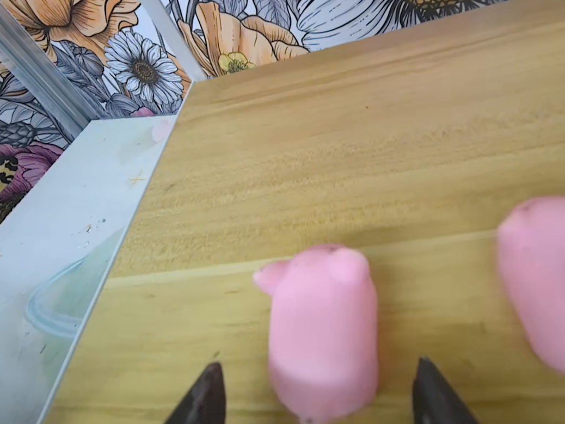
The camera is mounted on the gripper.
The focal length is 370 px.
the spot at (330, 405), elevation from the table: 1.6 cm
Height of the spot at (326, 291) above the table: 2.5 cm
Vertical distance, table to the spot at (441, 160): 0.0 cm
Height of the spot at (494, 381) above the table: 0.0 cm
